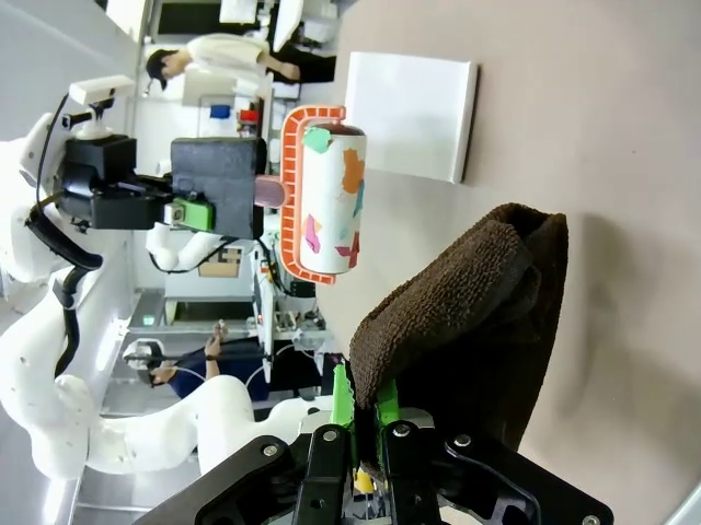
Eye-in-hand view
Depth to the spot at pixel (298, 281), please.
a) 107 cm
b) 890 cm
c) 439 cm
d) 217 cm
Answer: d
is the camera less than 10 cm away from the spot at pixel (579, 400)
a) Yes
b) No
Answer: b
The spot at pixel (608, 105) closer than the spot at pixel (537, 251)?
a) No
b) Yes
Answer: a
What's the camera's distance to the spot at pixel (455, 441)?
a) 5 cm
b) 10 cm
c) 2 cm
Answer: b
